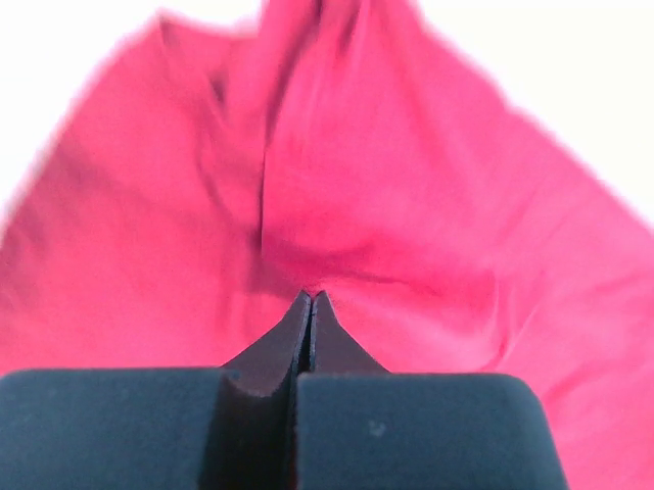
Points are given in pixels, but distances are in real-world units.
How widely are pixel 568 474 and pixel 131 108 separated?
43.8 centimetres

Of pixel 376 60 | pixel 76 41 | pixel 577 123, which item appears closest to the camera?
pixel 76 41

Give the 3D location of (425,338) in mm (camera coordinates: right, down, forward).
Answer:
(68, 63, 282)

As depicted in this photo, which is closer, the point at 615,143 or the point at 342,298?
the point at 342,298

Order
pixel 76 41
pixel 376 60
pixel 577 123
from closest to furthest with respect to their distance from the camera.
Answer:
pixel 76 41, pixel 376 60, pixel 577 123

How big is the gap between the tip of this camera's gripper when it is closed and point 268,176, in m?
0.11

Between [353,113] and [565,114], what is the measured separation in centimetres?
15.8

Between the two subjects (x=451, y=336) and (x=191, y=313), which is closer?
(x=191, y=313)

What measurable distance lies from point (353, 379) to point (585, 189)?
329 mm

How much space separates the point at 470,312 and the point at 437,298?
29mm

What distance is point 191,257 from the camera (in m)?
0.24

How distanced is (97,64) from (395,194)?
184mm

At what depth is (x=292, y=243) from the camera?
0.25 metres

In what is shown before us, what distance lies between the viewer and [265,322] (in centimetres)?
25.5

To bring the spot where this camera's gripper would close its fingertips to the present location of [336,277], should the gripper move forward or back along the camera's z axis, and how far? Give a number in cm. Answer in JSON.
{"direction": "forward", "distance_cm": 11.2}

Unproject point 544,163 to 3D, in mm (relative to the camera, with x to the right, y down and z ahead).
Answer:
(153, -62, 284)

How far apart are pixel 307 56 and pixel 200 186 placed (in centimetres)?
9.7

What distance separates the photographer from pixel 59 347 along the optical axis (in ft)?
0.75

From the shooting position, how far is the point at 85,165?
8.51 inches

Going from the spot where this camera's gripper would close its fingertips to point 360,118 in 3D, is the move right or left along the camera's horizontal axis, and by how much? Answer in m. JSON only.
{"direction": "right", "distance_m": 0.025}

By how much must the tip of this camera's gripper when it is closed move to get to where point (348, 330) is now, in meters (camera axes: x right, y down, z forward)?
(0.019, 0.035, 0.117)

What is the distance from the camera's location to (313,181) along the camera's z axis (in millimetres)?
245

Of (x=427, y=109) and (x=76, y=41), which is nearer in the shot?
(x=76, y=41)

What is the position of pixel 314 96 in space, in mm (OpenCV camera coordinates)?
(-9, -91, 237)

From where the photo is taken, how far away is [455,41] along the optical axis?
0.25 meters

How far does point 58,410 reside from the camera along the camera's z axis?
0.03 metres

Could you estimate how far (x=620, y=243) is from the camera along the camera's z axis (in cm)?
31.3
